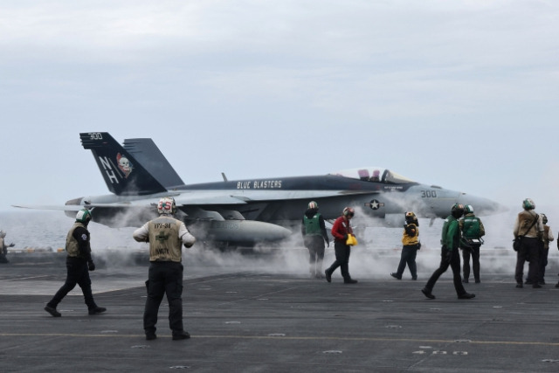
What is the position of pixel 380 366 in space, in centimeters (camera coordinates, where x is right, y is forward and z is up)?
(104, 884, -185)

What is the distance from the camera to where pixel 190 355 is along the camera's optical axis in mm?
9727

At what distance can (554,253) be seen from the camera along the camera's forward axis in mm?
33094

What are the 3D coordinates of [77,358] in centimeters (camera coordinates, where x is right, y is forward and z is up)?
(-227, 964, -193)

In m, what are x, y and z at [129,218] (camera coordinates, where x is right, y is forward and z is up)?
(-5.71, 32.72, -1.23)

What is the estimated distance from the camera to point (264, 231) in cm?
2970

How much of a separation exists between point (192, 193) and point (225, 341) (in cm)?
2509

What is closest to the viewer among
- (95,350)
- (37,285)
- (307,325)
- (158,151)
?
(95,350)

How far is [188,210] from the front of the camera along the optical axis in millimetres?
32250

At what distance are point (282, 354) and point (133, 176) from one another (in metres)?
26.3

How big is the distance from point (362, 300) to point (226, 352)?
6.68m

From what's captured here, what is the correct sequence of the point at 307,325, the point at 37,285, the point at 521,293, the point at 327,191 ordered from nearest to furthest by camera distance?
1. the point at 307,325
2. the point at 521,293
3. the point at 37,285
4. the point at 327,191

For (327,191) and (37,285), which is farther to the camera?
(327,191)

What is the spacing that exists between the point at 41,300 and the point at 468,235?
9.69 metres

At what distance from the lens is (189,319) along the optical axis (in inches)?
523

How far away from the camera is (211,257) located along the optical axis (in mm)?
31969

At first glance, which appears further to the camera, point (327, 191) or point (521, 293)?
point (327, 191)

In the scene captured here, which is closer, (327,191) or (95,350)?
(95,350)

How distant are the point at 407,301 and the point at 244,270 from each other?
10.6 m

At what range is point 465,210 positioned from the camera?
19547 millimetres

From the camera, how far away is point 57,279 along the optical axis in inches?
882

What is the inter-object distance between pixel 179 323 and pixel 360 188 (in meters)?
20.9

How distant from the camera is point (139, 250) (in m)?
37.8
